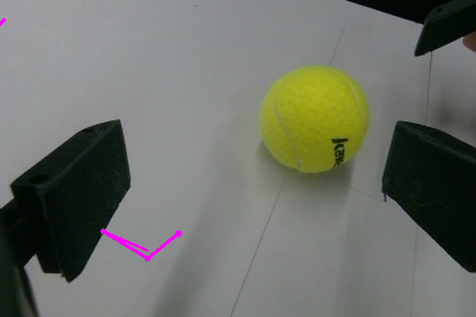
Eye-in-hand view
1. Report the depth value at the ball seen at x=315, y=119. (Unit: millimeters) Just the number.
153
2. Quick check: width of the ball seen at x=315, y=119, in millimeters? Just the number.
64
